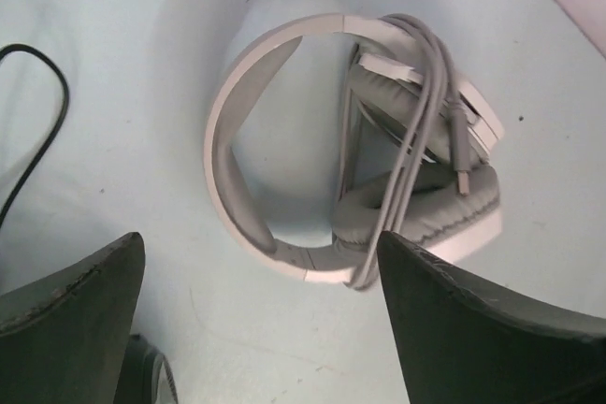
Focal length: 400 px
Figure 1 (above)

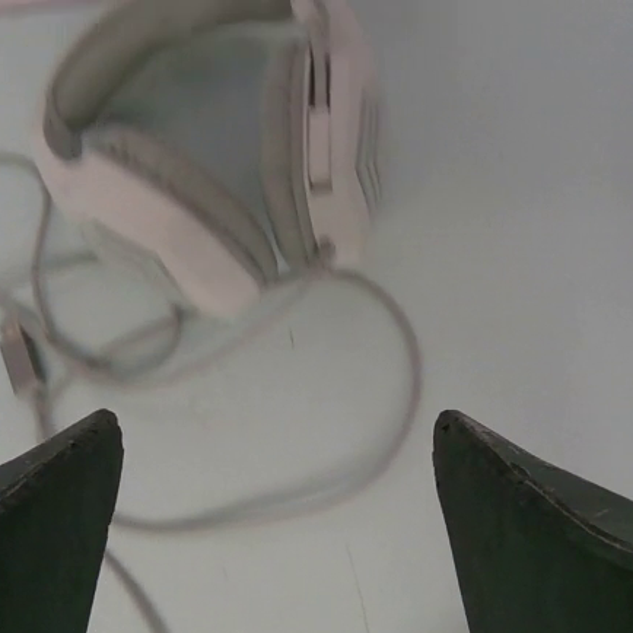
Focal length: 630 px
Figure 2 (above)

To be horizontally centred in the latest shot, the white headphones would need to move right.
